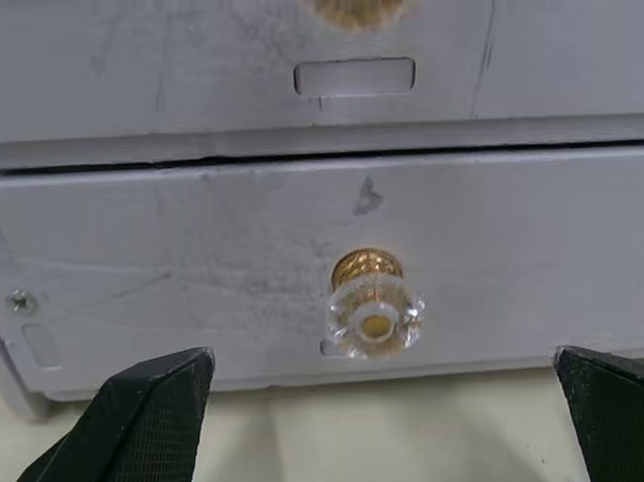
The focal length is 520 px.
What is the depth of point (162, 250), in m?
0.095
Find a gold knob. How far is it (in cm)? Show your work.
Location: (373, 321)
Edge pixels: (376, 249), (376, 356)
Span in the image = 356 - 249 = 107 px
Actual span ~ 2.0 cm
Depth = focal length * actual span / span in the image = 520 * 2.0 / 107 = 9.7 cm
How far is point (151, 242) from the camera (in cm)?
9.4
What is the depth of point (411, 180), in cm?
9.1
